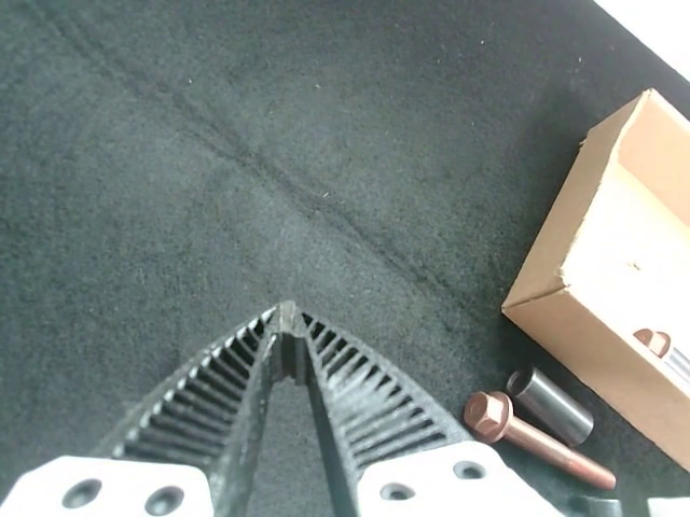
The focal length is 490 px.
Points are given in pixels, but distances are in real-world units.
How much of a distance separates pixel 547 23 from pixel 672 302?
0.196 meters

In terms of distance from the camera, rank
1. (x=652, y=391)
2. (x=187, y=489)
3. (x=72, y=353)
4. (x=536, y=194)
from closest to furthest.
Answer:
(x=187, y=489) → (x=72, y=353) → (x=652, y=391) → (x=536, y=194)

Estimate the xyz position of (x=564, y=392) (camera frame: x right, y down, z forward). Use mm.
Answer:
(93, 57, 200)

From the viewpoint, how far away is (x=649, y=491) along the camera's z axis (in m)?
0.213

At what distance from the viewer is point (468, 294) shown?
0.217 metres

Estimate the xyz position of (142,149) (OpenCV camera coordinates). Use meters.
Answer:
(-0.072, -0.039, 0.185)

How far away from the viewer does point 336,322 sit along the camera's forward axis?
7.38 inches

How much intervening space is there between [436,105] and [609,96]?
0.485 feet

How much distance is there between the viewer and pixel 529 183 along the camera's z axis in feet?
0.857

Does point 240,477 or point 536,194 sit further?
point 536,194

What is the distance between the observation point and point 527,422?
0.201 metres

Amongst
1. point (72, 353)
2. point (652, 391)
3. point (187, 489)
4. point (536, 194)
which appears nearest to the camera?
point (187, 489)

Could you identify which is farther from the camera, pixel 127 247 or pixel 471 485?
pixel 127 247

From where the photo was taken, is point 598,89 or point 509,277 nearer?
point 509,277

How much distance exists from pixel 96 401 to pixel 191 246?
0.193 ft

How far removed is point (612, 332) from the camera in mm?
187

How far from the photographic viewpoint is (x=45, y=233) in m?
0.161

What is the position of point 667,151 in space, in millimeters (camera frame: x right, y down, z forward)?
(190, -57, 279)

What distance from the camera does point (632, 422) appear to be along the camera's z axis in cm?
22.2

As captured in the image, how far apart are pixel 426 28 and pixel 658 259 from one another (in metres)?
0.184

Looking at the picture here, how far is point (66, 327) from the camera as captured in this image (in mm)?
153

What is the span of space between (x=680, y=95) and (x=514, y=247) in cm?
24.0

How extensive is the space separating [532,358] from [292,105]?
155 millimetres
